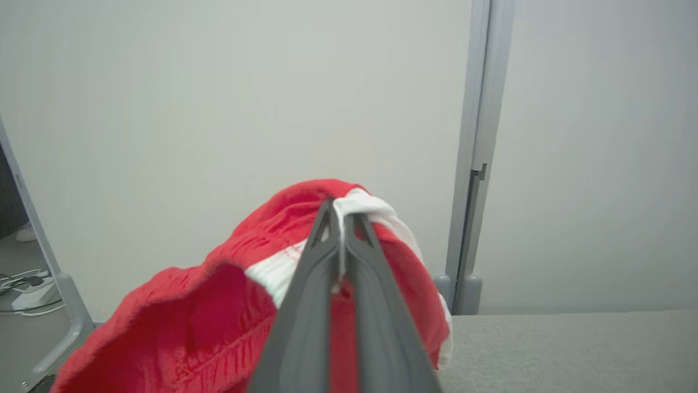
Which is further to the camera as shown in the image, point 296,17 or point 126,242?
point 126,242

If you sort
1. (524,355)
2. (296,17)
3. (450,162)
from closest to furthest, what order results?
(524,355) → (296,17) → (450,162)

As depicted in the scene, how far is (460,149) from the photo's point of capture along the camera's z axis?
20.29 inches

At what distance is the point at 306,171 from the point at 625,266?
74.6 cm

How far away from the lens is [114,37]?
0.463 m

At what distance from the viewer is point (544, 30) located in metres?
0.438

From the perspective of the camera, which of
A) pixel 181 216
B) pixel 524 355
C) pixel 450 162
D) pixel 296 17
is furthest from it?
pixel 181 216

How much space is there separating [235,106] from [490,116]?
476 mm

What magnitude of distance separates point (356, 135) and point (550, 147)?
37.3 centimetres

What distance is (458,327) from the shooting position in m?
0.325

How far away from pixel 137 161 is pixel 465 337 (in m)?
0.657

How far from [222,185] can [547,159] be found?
65.1 centimetres

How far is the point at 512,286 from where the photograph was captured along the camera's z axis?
0.622 meters

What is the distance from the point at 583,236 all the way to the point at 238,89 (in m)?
0.768

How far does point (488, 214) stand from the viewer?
0.559m

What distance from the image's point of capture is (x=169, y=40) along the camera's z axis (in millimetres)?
465

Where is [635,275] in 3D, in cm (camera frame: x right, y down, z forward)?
(66.6, 19.8, 58.2)

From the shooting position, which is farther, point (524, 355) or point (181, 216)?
point (181, 216)

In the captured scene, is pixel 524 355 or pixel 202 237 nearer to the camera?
pixel 524 355

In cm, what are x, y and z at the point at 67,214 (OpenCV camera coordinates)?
(-64.6, 5.6, 59.2)

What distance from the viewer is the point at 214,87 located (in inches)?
19.32

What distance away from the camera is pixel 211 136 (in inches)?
20.49

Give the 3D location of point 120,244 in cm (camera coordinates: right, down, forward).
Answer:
(-53.4, 12.7, 61.7)
